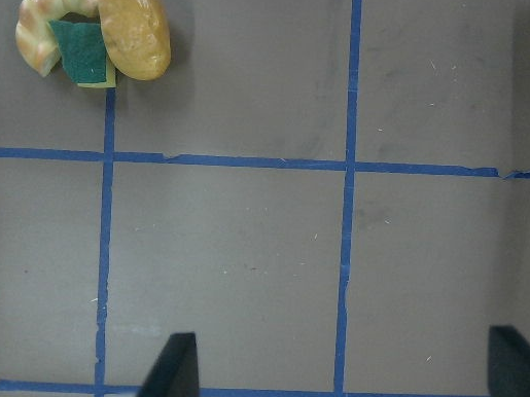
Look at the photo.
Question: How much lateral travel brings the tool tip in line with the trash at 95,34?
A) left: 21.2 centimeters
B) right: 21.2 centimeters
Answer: A

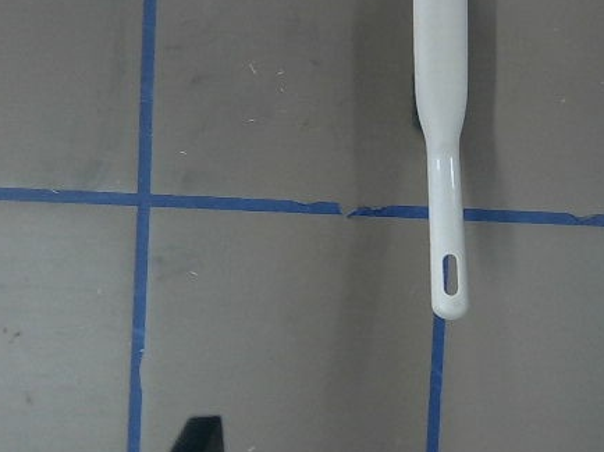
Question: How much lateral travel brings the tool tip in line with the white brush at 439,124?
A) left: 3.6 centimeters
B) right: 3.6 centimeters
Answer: B

